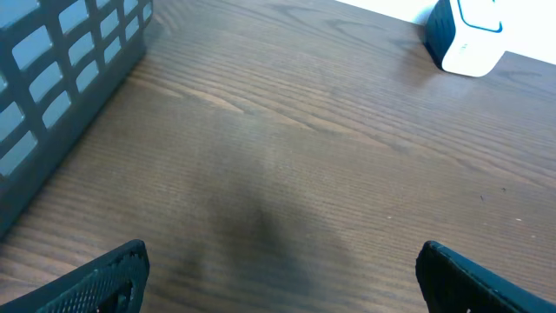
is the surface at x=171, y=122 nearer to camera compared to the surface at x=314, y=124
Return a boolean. True
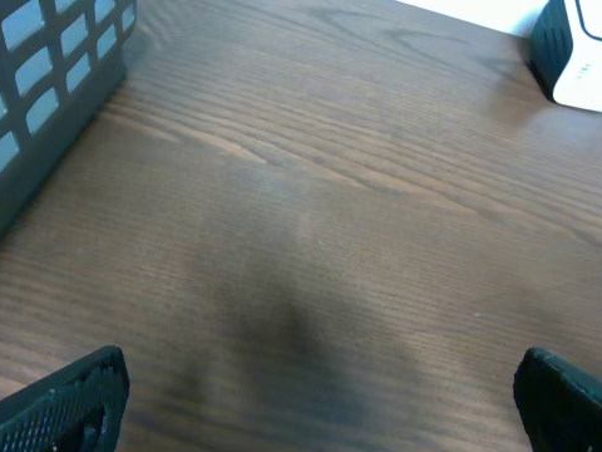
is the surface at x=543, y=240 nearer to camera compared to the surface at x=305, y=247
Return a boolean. False
